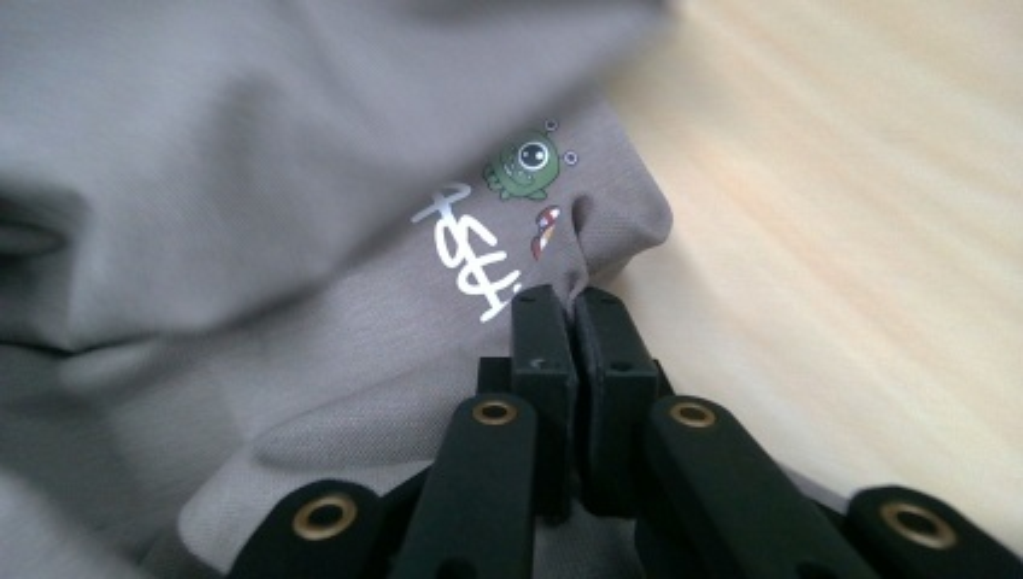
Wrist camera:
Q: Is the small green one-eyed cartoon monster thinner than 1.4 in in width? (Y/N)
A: Y
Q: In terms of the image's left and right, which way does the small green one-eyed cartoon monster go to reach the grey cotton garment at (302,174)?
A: left
